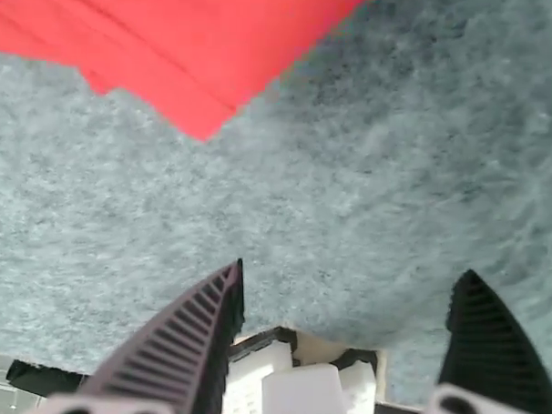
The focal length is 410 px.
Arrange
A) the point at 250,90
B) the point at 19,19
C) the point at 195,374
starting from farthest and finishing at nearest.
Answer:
the point at 250,90 → the point at 19,19 → the point at 195,374

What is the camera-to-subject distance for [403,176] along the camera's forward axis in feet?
0.57

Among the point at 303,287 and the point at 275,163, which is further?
the point at 303,287

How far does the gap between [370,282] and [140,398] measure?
0.472 ft

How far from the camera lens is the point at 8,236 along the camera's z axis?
18.0cm

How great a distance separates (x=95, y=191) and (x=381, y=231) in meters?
0.12

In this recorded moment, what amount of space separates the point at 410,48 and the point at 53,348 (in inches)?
8.99

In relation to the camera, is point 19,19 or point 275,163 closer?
point 19,19

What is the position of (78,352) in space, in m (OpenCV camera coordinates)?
(-0.109, 0.080, 0.228)

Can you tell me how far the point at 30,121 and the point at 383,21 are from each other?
132 millimetres

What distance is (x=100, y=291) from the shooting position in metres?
0.20

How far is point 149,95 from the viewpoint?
12.8cm

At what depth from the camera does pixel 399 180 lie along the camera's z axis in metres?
0.17

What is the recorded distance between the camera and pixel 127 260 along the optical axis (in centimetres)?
19.3

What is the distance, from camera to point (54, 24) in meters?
0.11

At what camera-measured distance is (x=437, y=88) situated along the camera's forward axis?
6.11 inches

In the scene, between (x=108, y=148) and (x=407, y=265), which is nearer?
(x=108, y=148)

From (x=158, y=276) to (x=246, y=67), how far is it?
118 millimetres

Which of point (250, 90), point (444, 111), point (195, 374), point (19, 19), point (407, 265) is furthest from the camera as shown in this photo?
point (407, 265)

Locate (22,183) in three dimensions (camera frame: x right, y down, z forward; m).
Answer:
(-0.102, -0.010, 0.166)

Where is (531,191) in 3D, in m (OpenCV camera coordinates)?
(0.114, -0.007, 0.184)

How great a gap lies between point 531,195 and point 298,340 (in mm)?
142

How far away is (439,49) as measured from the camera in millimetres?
148
